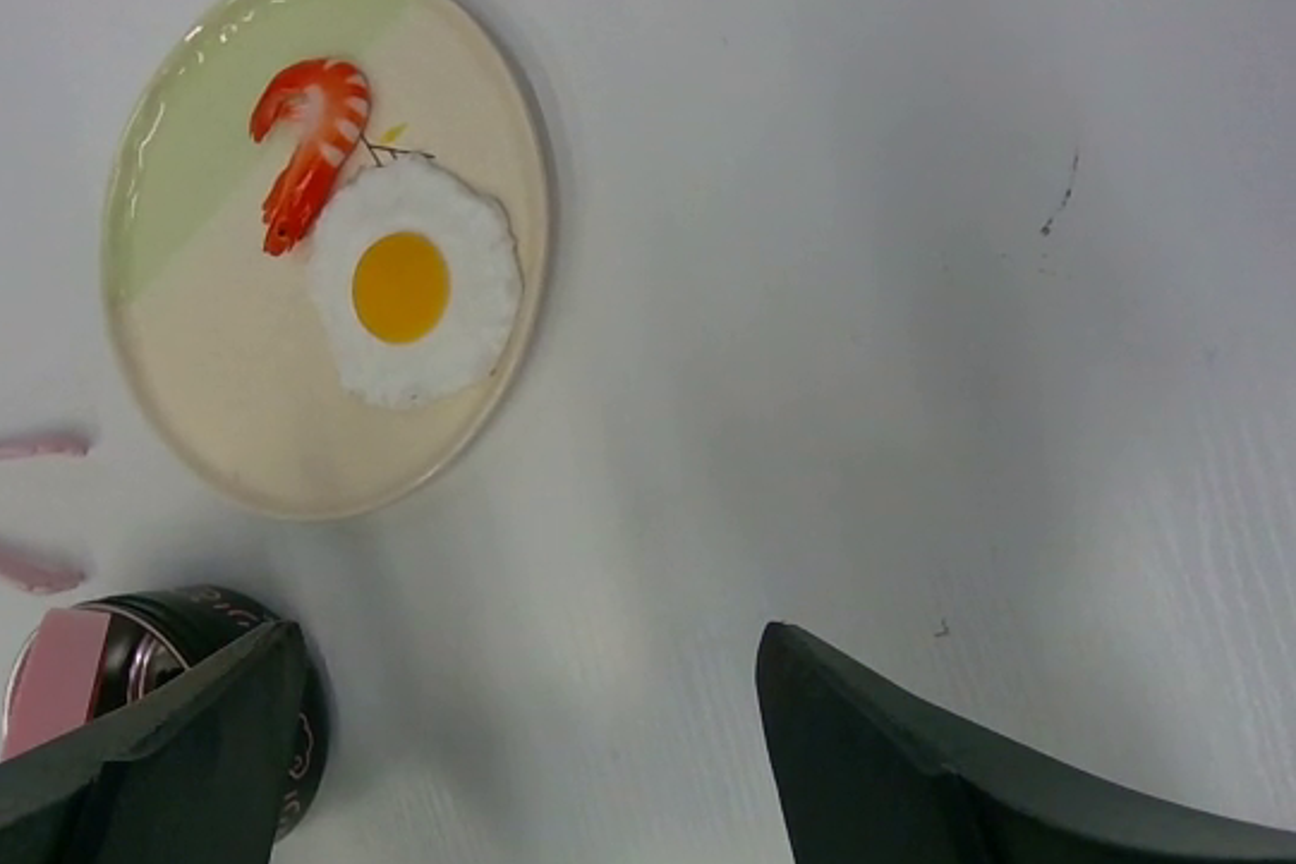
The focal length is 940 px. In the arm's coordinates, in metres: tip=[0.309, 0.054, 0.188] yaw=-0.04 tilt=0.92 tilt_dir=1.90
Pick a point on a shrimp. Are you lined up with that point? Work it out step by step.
Shrimp: pixel (319, 94)
Spot straight below the gripper: (764, 566)
Error right in the picture ≈ -0.158 m
Error up in the picture ≈ 0.173 m
Picture right, in the arm's axes = (cos(yaw), sin(yaw)) = (cos(-0.04), sin(-0.04)) = (0.999, -0.040)
Picture up, in the arm's axes = (-sin(yaw), cos(yaw)) = (0.040, 0.999)
Move = error right · picture right + error up · picture up = -0.158 · (0.999, -0.040) + 0.173 · (0.040, 0.999) = (-0.151, 0.179) m
Target = tip + move = (0.309, 0.054) + (-0.151, 0.179) = (0.158, 0.233) m
Distance to move = √((-0.151)² + 0.179²) = 0.234 m
Lined up (within 0.02 m)? 0.234 ≥ 0.02, so no
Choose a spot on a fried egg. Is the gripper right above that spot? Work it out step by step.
Fried egg: pixel (415, 281)
Spot straight below the gripper: (764, 566)
Error right in the picture ≈ -0.120 m
Error up in the picture ≈ 0.100 m
Picture right, in the arm's axes = (cos(yaw), sin(yaw)) = (cos(-0.04), sin(-0.04)) = (0.999, -0.040)
Picture up, in the arm's axes = (-sin(yaw), cos(yaw)) = (0.040, 0.999)
Move = error right · picture right + error up · picture up = -0.120 · (0.999, -0.040) + 0.100 · (0.040, 0.999) = (-0.116, 0.105) m
Target = tip + move = (0.309, 0.054) + (-0.116, 0.105) = (0.193, 0.159) m
Distance to move = √((-0.116)² + 0.105²) = 0.156 m
Lined up (within 0.02 m)? 0.156 ≥ 0.02, so no
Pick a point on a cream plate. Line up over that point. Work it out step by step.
Cream plate: pixel (219, 336)
Spot straight below the gripper: (764, 566)
Error right in the picture ≈ -0.220 m
Error up in the picture ≈ 0.089 m
Picture right, in the arm's axes = (cos(yaw), sin(yaw)) = (cos(-0.04), sin(-0.04)) = (0.999, -0.040)
Picture up, in the arm's axes = (-sin(yaw), cos(yaw)) = (0.040, 0.999)
Move = error right · picture right + error up · picture up = -0.220 · (0.999, -0.040) + 0.089 · (0.040, 0.999) = (-0.216, 0.098) m
Target = tip + move = (0.309, 0.054) + (-0.216, 0.098) = (0.093, 0.152) m
Distance to move = √((-0.216)² + 0.098²) = 0.237 m
Lined up before the move (within 0.02 m)? 0.237 ≥ 0.02, so no
